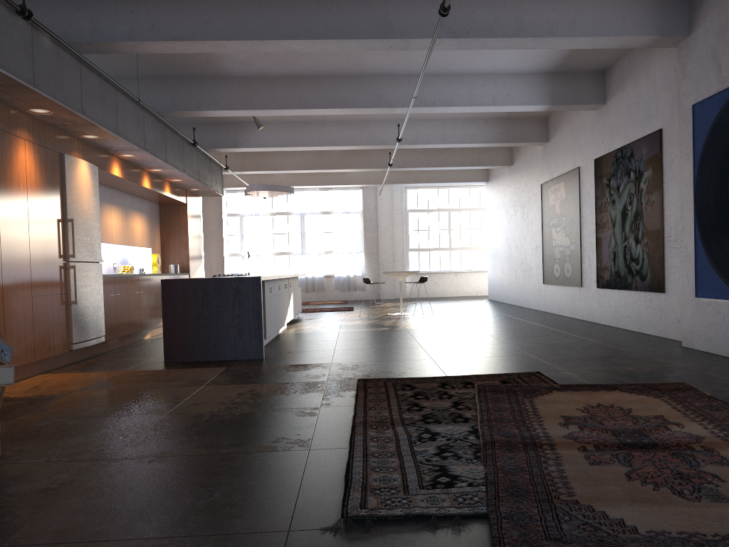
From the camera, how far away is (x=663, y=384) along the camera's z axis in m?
4.96

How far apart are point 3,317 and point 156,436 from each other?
3.06m

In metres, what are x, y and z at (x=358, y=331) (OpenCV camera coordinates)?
(-0.53, 0.72, 10.26)

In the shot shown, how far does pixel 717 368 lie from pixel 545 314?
6.85 meters

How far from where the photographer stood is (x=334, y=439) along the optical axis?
12.2ft

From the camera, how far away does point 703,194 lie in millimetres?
6774

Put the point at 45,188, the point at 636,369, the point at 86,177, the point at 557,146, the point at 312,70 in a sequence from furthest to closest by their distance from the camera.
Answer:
the point at 557,146 → the point at 312,70 → the point at 86,177 → the point at 45,188 → the point at 636,369

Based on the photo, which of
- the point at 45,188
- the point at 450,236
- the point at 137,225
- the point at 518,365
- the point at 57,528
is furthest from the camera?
the point at 450,236

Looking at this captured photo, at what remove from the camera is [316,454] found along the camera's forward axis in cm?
344

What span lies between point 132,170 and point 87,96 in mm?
2830

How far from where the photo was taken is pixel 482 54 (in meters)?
8.85

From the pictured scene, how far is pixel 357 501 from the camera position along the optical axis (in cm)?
263

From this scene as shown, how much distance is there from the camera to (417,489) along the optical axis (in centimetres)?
278

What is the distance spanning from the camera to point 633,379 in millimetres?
5353

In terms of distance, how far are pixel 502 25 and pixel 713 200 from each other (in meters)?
2.91

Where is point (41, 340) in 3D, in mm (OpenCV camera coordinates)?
(-3687, 556, 6647)

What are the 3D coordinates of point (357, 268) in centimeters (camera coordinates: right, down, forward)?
(-112, -61, 2096)

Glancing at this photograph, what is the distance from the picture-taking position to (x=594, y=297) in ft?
34.6

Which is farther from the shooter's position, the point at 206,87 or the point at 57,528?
the point at 206,87

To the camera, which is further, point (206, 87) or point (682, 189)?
point (206, 87)

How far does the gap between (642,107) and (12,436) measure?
818cm

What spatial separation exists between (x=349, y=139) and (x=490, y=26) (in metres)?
6.01

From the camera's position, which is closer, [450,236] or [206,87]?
[206,87]
